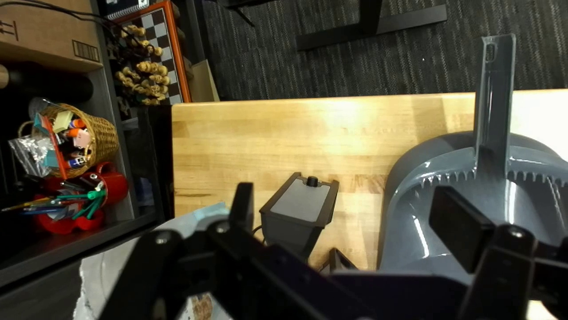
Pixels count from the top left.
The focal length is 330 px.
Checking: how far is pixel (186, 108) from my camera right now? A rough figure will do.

51 centimeters

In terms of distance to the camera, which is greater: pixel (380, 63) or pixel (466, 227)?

pixel (380, 63)

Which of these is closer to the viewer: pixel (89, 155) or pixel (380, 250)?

pixel (380, 250)

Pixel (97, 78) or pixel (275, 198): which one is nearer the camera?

pixel (275, 198)

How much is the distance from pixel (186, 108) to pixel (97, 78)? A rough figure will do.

51 centimeters

